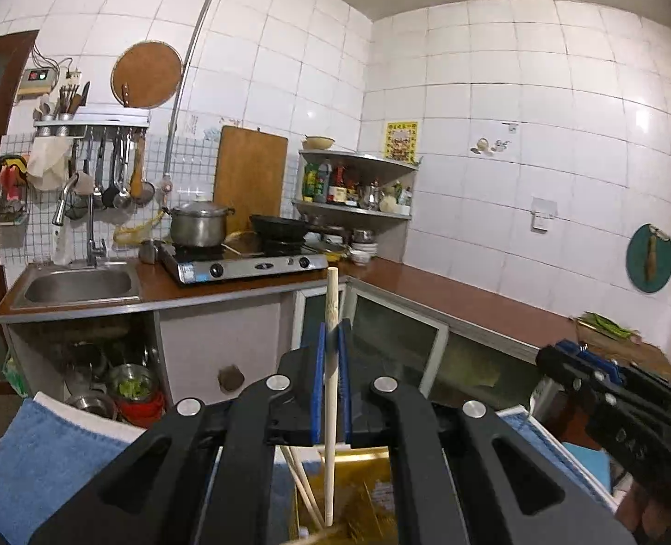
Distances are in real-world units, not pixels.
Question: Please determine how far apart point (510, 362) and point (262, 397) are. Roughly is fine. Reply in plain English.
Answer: Just about 4 feet.

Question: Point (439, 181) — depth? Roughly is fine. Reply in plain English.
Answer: 5 feet.

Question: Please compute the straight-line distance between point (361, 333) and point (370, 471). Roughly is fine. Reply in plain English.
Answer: I'd say 4 feet.

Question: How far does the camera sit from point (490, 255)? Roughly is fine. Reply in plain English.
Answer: I'd say 5 feet.

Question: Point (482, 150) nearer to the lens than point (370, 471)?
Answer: Nope

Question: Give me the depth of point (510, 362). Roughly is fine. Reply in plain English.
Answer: Around 3 feet.

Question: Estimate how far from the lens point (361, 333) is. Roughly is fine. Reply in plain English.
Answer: The depth is 5 feet.

